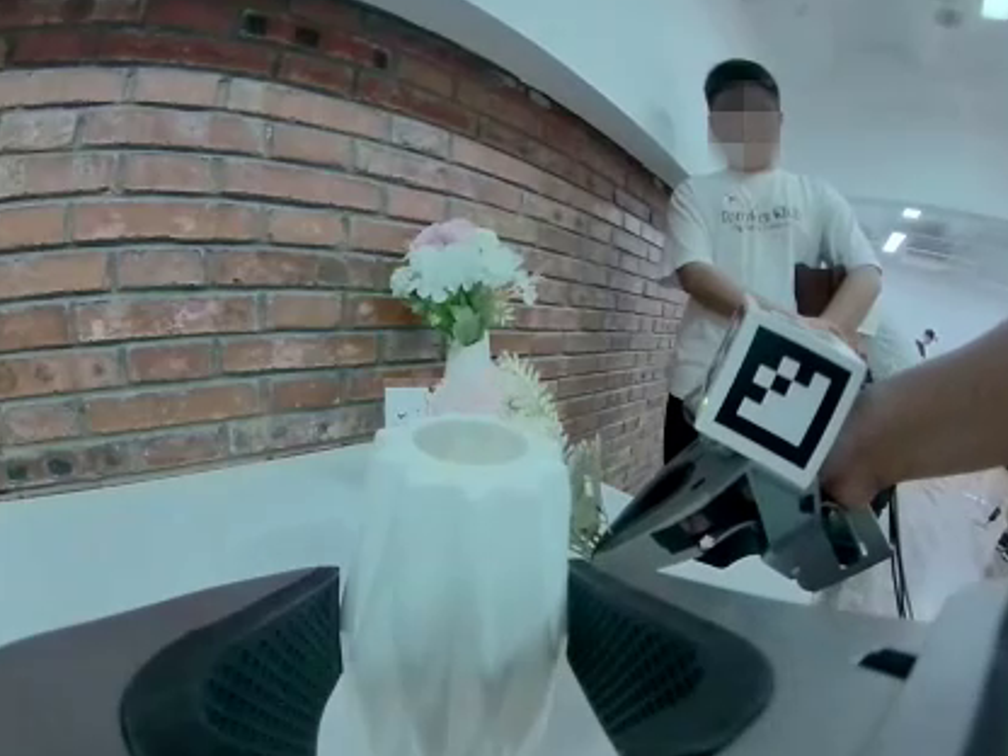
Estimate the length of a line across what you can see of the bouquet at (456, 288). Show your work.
Actual size: about 13.7 cm
Edge pixels: (427, 322), (500, 241)
Size in pixels = sqrt((500 - 427)^2 + (322 - 241)^2) = 109 px
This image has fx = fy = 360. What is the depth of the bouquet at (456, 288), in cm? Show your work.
Depth = focal length * actual size / size in pixels = 360 * 13.7 / 109 = 45.2 cm
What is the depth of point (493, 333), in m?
0.710
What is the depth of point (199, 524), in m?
0.340
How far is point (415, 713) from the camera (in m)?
0.078
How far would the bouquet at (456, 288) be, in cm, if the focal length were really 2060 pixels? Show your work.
Depth = focal length * actual size / size in pixels = 2060 * 13.7 / 109 = 258.9 cm
